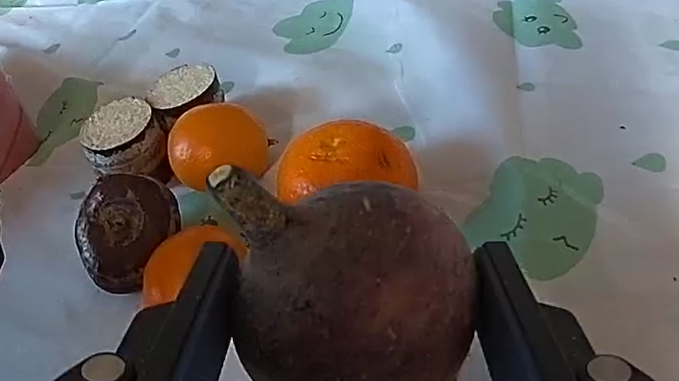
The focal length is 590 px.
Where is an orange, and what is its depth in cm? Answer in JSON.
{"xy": [341, 151], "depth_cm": 18.9}
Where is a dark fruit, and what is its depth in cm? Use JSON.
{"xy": [356, 289], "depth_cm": 9.2}
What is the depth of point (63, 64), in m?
0.342
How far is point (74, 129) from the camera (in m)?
0.277
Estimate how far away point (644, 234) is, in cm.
17.9
